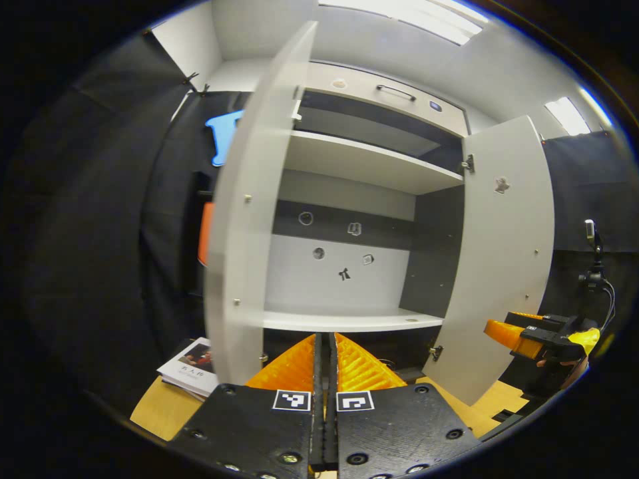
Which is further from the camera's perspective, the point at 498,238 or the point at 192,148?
the point at 192,148

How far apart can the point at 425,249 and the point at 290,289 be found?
476 millimetres

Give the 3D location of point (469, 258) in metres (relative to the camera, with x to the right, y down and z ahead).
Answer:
(0.384, 0.054, 0.447)

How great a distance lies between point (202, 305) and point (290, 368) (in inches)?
38.32

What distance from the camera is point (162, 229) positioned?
777 millimetres

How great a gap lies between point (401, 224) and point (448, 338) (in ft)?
1.584

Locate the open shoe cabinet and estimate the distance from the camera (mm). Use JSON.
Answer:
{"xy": [367, 162], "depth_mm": 502}

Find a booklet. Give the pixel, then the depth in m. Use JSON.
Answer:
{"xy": [190, 366], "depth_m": 0.447}

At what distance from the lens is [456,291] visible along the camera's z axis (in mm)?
476

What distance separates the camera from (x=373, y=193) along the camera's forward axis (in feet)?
2.348

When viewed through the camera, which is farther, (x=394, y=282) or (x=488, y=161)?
(x=394, y=282)

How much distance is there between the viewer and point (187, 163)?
2.605 feet

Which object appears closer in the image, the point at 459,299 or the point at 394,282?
the point at 459,299

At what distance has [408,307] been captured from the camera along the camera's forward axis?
682 millimetres

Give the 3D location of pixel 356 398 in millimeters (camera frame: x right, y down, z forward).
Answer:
(13, 71, 61)

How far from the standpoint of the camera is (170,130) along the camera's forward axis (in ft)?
2.399

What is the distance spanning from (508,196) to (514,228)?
0.083 m

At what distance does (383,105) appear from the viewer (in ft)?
1.329

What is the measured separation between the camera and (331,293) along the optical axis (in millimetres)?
713
